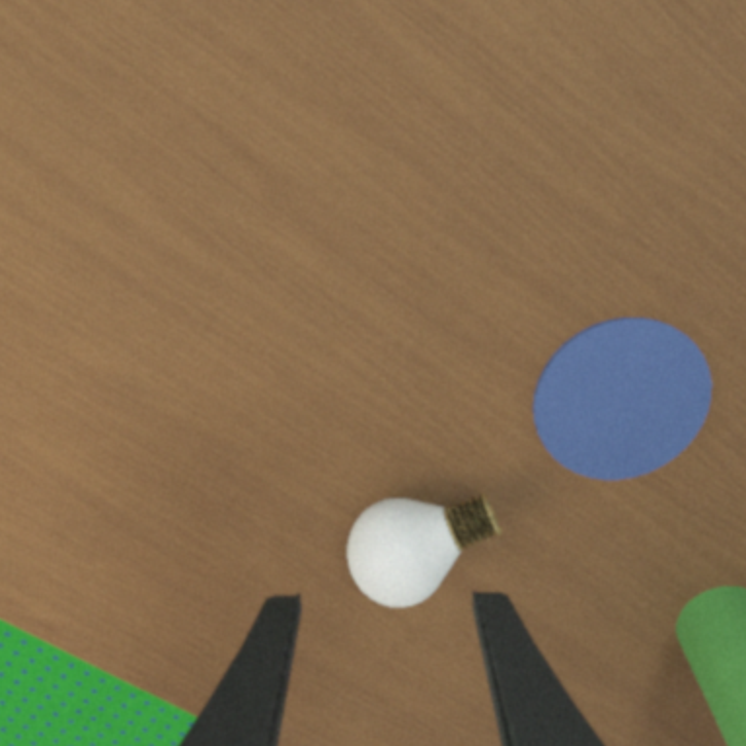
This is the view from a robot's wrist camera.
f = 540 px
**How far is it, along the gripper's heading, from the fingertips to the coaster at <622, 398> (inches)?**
8.2

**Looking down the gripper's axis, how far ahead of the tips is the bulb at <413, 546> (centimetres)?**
16.2

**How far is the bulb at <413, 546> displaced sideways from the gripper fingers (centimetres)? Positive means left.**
-1.7

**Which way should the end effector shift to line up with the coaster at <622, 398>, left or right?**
right

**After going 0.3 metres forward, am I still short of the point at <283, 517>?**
no

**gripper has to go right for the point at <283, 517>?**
no

